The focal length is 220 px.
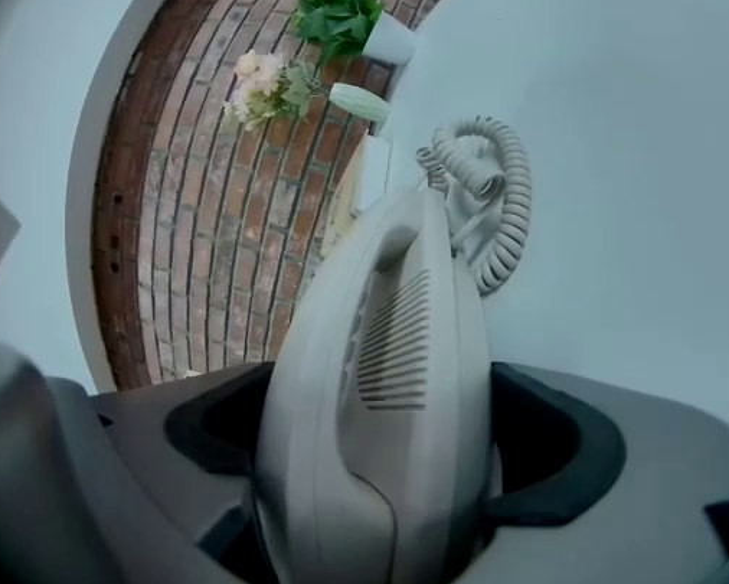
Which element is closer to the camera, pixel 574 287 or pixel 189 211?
pixel 574 287

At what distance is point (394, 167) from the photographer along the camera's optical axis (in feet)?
0.909

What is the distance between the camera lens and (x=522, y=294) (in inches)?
3.72

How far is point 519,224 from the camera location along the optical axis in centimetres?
10.0

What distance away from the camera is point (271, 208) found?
1.596 feet

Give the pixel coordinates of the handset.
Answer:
(375, 398)

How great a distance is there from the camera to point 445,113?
172 millimetres

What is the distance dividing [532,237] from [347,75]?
0.586 meters

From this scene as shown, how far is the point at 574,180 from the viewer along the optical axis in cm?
6.8

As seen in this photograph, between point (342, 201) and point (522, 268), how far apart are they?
12.35 inches

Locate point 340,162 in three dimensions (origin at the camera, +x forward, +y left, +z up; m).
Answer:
(0.474, 0.062, 0.314)

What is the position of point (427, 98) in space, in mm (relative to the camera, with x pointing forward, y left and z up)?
(212, -80, 251)

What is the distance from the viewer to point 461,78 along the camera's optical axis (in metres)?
0.148

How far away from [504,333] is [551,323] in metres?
0.025

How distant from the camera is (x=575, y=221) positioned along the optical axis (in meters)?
0.069

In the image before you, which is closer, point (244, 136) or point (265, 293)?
point (244, 136)

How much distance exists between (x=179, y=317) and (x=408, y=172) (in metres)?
0.706

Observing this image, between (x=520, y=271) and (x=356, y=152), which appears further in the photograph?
(x=356, y=152)
